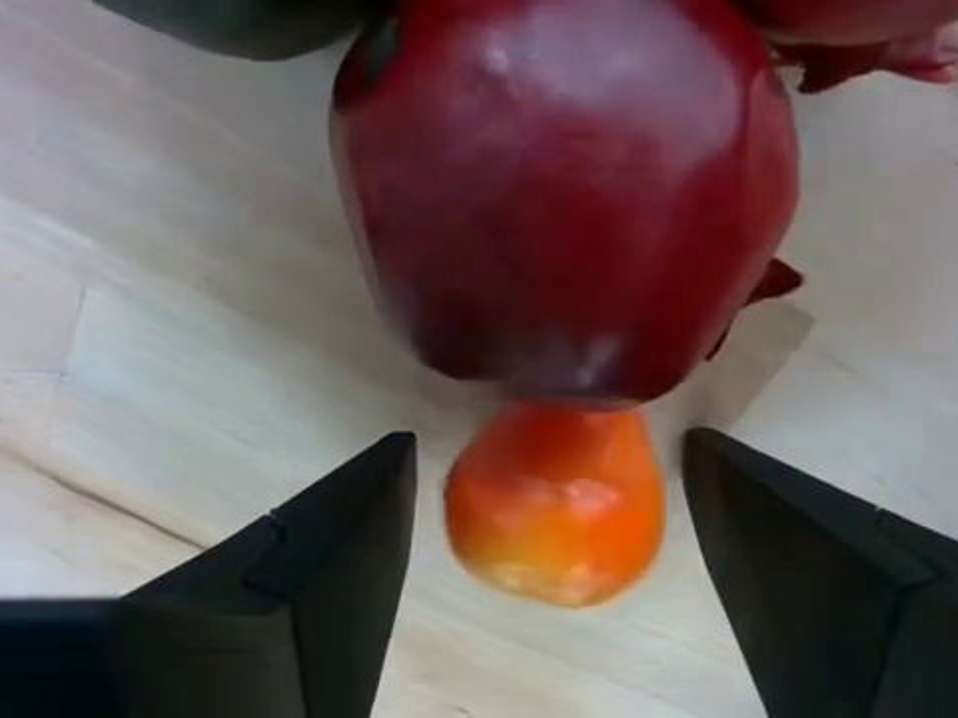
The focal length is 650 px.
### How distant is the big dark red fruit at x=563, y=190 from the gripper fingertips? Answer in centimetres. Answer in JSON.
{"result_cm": 6.5}

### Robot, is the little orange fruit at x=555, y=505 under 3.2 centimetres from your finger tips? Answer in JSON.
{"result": true}

